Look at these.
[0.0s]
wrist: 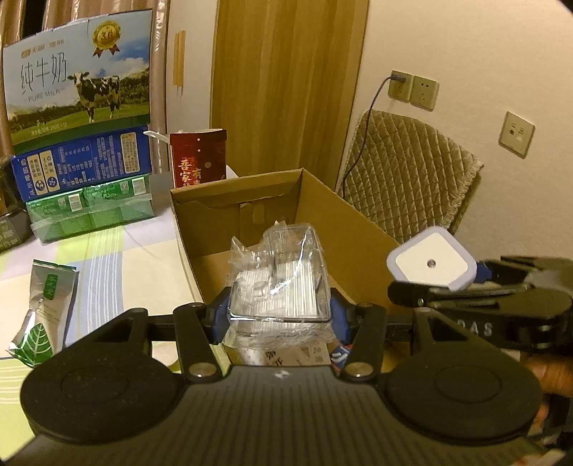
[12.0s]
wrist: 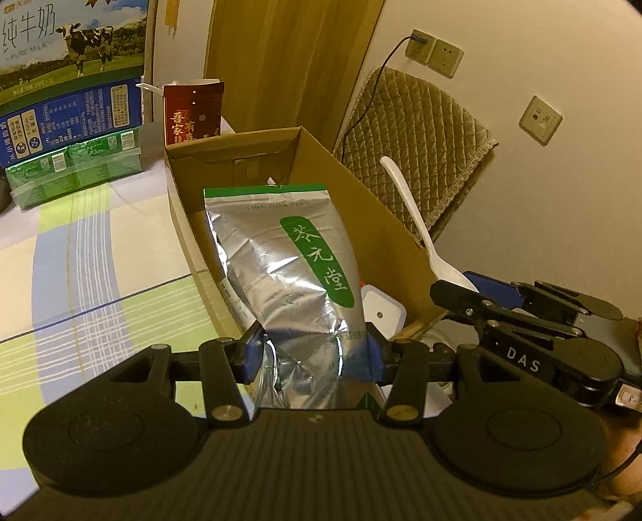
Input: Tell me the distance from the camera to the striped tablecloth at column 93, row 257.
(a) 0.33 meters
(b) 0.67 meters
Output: (a) 0.33 meters
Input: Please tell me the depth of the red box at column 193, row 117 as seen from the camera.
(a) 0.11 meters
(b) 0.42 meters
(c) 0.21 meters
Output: (b) 0.42 meters
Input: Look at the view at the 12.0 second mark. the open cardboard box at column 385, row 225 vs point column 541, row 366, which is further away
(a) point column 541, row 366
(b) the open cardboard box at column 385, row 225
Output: (b) the open cardboard box at column 385, row 225
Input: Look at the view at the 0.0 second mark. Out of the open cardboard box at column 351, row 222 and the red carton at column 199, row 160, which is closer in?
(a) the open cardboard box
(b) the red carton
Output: (a) the open cardboard box
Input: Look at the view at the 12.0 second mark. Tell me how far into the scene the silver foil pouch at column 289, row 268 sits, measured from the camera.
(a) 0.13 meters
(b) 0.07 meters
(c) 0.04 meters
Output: (a) 0.13 meters
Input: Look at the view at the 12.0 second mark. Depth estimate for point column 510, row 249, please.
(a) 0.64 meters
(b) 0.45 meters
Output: (a) 0.64 meters
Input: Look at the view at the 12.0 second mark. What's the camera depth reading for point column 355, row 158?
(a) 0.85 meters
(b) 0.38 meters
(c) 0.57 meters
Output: (a) 0.85 meters
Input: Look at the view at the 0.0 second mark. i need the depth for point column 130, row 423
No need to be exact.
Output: 0.04 meters
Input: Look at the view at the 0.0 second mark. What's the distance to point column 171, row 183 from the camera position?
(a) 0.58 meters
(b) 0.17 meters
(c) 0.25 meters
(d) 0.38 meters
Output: (a) 0.58 meters
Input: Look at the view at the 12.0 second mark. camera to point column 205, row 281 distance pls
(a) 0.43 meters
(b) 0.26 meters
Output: (b) 0.26 meters
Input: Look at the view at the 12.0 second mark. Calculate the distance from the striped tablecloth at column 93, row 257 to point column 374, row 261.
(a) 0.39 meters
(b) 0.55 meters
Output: (a) 0.39 meters
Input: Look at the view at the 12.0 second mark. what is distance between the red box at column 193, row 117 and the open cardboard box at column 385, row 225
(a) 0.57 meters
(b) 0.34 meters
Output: (b) 0.34 meters
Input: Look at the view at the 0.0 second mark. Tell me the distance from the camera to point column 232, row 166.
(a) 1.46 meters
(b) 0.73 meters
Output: (b) 0.73 meters
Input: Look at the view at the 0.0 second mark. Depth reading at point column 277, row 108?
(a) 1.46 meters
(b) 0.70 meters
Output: (b) 0.70 meters
